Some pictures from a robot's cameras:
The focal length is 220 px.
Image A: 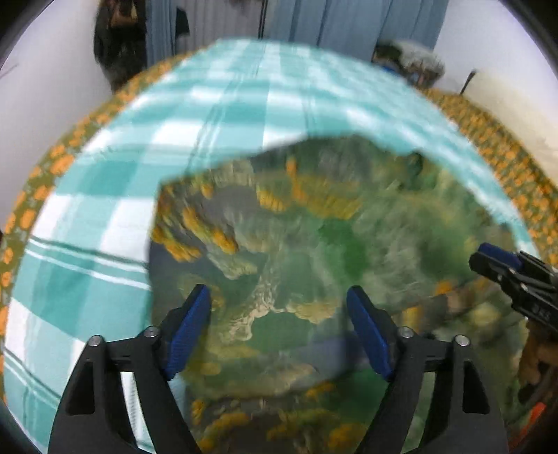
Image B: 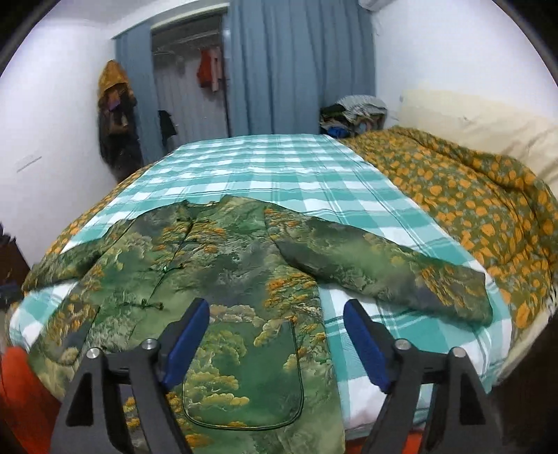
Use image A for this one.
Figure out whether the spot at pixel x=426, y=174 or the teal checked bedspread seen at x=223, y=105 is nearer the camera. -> the spot at pixel x=426, y=174
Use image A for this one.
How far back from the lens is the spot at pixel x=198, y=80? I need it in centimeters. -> It's about 44 cm away.
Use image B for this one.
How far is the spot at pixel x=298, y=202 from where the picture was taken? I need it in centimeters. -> Approximately 63 cm.
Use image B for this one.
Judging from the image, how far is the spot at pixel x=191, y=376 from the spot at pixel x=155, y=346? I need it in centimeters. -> 19 cm
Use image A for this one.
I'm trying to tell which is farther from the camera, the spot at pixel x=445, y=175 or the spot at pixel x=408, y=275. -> Farther: the spot at pixel x=445, y=175
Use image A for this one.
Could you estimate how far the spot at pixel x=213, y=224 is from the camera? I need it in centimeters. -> I'd say 16 cm.
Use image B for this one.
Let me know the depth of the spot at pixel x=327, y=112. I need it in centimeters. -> The camera is 202 cm from the spot at pixel x=327, y=112.
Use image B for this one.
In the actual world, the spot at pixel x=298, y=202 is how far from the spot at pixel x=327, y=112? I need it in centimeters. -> They're about 197 cm apart.
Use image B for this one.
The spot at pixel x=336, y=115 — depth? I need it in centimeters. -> About 200 cm.
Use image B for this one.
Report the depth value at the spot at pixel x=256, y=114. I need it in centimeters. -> Close to 212 cm.
